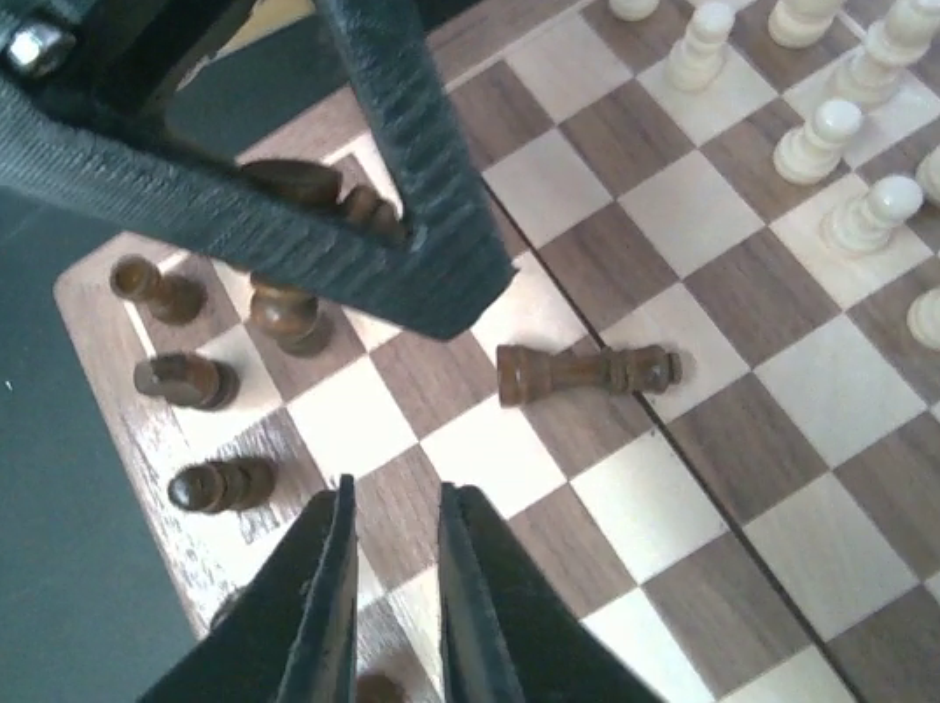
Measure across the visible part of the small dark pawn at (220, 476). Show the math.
Real size ≈ 1.3 cm
Opposite edges: (219, 460), (223, 508)
Size in pixels = sqrt((223 - 219)^2 + (508 - 460)^2) = 48 px
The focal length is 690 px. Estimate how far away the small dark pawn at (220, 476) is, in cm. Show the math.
Distance = focal length * real size / size in pixels = 690 * 1.3 / 48 = 18.7 cm
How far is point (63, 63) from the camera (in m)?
0.077
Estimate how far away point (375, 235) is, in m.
0.093
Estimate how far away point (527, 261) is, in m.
0.205
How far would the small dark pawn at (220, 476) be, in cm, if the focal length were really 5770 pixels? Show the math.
Distance = focal length * real size / size in pixels = 5770 * 1.3 / 48 = 156.3 cm
